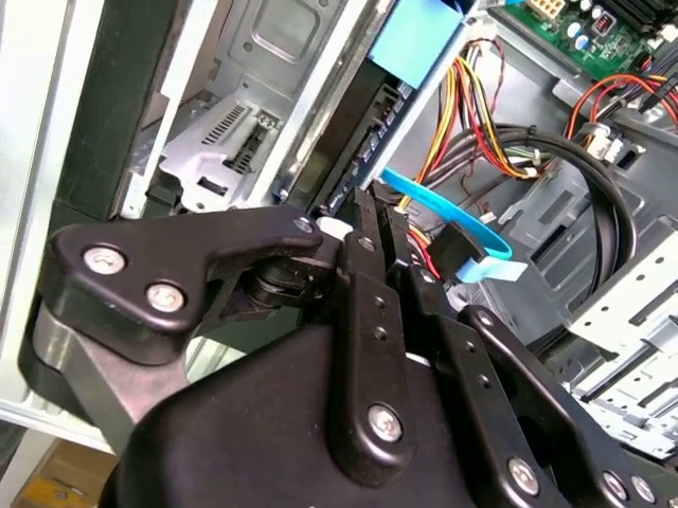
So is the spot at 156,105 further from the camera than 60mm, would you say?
yes
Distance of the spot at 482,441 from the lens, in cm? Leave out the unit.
7.0
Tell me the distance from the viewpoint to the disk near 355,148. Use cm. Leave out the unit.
16.3
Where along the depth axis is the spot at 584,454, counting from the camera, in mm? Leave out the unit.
84
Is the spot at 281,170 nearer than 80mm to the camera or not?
no
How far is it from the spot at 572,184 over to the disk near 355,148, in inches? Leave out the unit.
7.1
